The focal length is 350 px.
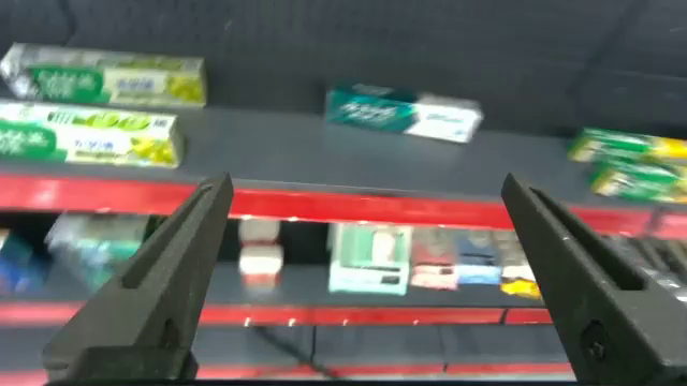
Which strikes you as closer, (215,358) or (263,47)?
(263,47)

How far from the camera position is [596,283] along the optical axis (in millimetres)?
85

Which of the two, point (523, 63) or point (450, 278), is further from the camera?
point (450, 278)

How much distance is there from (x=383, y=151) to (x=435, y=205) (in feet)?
0.34

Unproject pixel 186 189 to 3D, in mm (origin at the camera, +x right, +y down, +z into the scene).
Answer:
(-181, -12, 406)

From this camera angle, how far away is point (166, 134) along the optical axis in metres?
0.38

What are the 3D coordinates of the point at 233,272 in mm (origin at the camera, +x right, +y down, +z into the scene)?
(-246, 162, 789)

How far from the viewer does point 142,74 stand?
44.3 centimetres

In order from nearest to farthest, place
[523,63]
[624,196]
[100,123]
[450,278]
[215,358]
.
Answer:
[100,123] → [624,196] → [523,63] → [450,278] → [215,358]

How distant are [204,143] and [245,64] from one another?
18.7cm

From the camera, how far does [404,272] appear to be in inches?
31.70

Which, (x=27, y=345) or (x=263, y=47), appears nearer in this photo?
(x=263, y=47)

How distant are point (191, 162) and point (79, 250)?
1.178 ft

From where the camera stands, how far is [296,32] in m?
0.59

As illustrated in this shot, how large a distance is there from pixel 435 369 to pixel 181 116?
107.9 cm

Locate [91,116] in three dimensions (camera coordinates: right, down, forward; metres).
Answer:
(-0.273, -0.091, 0.383)

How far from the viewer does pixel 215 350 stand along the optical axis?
106.7 centimetres

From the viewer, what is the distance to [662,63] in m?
0.69

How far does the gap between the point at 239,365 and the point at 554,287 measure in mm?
1123

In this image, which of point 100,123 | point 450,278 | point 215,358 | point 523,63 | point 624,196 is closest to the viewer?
point 100,123

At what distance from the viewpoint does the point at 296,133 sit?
48.9 cm

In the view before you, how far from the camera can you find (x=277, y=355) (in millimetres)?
1083

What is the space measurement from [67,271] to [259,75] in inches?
24.32
